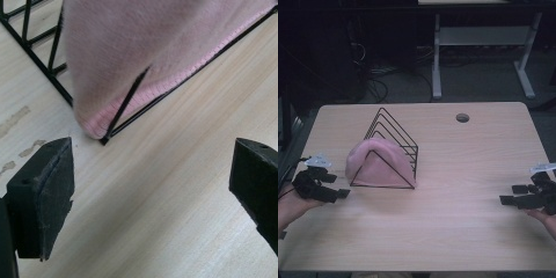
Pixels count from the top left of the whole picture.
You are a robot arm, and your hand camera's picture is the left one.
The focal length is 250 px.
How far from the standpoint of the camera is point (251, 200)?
9.1cm

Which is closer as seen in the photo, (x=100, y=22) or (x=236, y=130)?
(x=100, y=22)

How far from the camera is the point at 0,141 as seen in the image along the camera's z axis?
160mm

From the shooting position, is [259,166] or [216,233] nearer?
[259,166]

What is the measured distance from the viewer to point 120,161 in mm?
164

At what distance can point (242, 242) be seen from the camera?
155 mm

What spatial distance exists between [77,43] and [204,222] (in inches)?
4.94

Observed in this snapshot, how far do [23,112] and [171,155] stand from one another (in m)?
0.105

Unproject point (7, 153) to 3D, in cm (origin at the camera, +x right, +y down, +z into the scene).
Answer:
(-8.5, 0.9, 15.8)

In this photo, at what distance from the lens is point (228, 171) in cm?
16.9

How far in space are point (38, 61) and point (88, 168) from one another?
88 mm

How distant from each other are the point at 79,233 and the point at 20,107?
93mm

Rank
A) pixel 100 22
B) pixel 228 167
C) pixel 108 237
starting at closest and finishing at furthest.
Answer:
pixel 100 22, pixel 108 237, pixel 228 167

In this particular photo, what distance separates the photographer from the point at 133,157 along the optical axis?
166 millimetres

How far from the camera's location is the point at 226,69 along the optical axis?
19.7 centimetres

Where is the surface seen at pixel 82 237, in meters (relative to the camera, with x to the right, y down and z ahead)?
(-0.033, 0.058, 0.147)

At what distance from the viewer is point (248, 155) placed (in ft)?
0.304
